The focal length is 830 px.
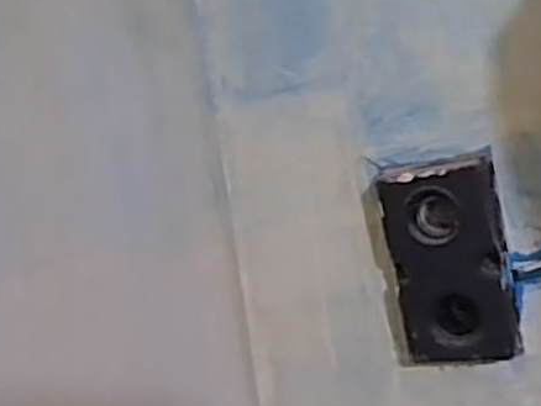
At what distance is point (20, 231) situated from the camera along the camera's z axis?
438 millimetres

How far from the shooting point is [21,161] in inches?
17.43

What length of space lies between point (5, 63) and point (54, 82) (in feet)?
0.134

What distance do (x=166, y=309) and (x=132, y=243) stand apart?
2.12 inches

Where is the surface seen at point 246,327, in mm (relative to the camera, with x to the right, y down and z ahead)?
(-19, 97, 665)

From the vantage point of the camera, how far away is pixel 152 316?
0.537 m

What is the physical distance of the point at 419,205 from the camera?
0.589 m

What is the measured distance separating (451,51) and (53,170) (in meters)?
0.297

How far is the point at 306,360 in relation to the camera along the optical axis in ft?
2.172

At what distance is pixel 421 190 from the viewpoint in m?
0.576

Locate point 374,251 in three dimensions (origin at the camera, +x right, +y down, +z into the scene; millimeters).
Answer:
(78, 35, 629)

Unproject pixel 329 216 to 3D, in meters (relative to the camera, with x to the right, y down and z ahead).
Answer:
(0.045, 0.010, 0.639)

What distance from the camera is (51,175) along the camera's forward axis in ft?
1.519

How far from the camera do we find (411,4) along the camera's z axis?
1.961 ft

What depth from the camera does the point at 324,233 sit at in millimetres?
643

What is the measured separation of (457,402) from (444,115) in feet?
0.687
